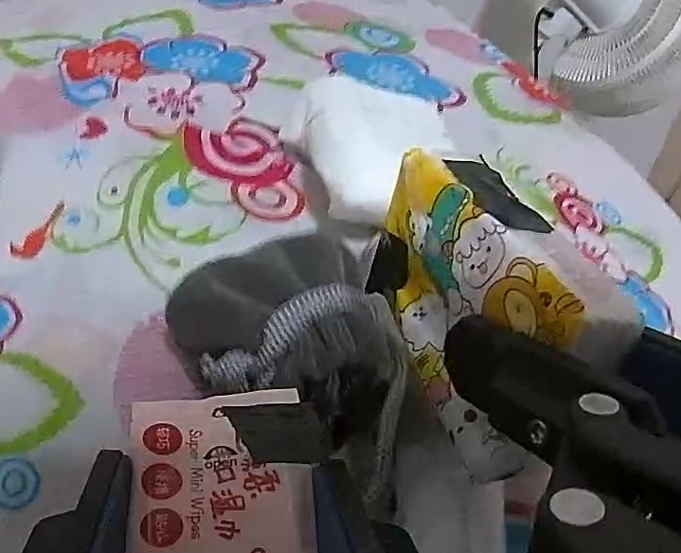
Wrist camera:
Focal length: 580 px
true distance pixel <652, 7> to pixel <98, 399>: 77.1 cm
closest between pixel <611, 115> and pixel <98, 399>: Pixel <98, 399>
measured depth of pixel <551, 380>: 10.0 cm
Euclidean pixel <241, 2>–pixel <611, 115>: 54.3 cm
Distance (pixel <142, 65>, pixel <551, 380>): 28.9 cm
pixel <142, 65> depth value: 30.5 cm
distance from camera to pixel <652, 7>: 61.7 cm
